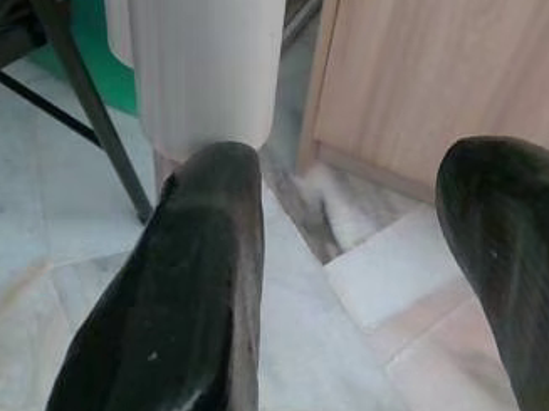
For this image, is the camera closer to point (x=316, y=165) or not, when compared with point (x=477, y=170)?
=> no
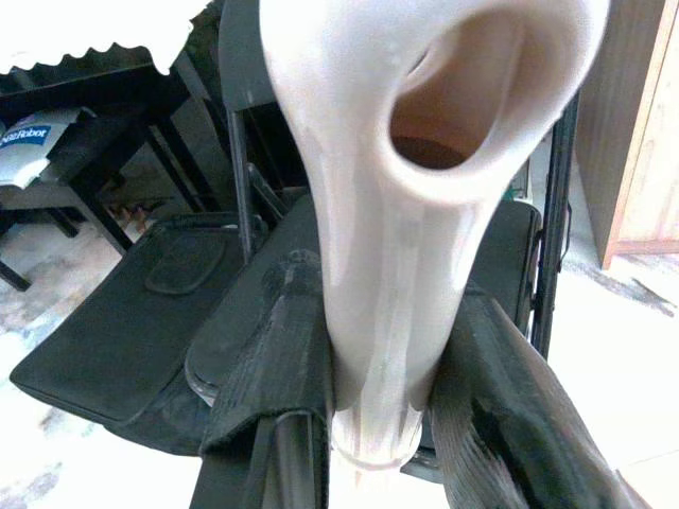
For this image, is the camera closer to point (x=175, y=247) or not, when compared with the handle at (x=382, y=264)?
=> no
